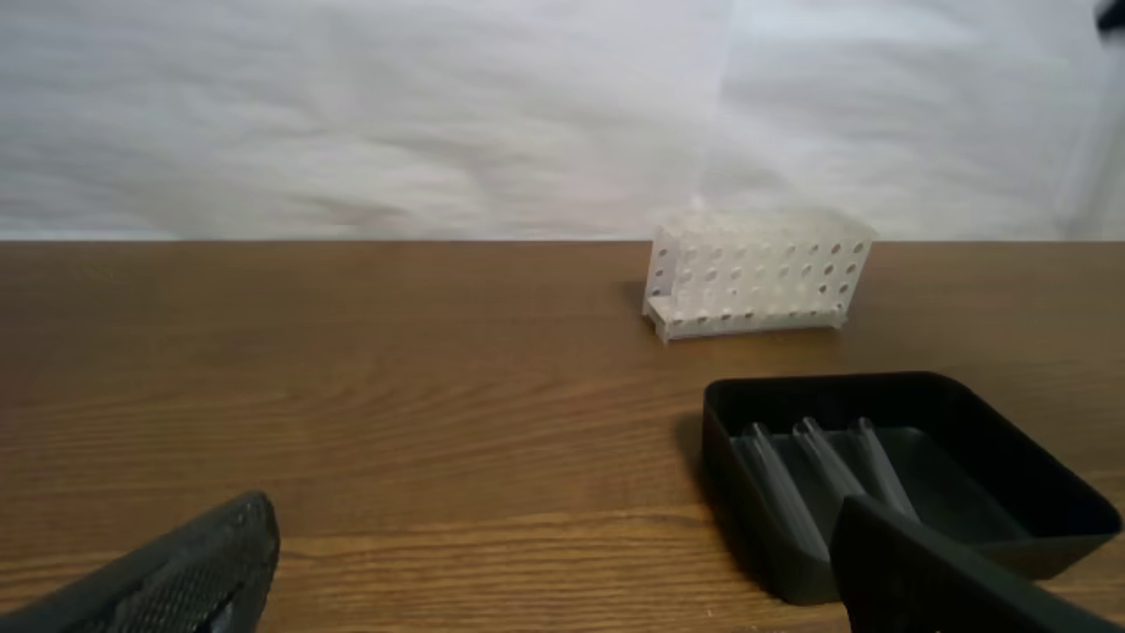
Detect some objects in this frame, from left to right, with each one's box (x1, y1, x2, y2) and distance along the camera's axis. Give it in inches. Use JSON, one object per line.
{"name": "white test tube rack", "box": [643, 209, 875, 343], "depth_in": 18.3}
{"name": "black plastic tray", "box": [701, 373, 1121, 605], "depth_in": 14.2}
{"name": "clear plastic tube", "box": [740, 424, 830, 561], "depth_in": 12.6}
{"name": "clear plastic tube", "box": [793, 417, 867, 506], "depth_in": 13.8}
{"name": "clear plastic tube", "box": [853, 417, 919, 520], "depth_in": 13.3}

